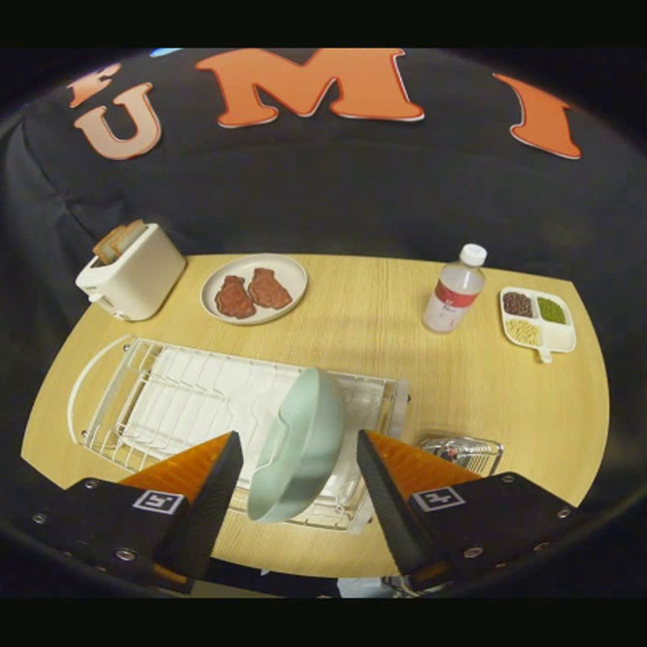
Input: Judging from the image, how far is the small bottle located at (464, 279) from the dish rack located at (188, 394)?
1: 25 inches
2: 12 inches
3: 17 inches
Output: 3: 17 inches
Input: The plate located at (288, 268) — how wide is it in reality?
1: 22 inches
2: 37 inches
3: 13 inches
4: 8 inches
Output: 4: 8 inches
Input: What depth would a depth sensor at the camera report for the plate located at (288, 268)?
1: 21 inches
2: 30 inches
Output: 1: 21 inches
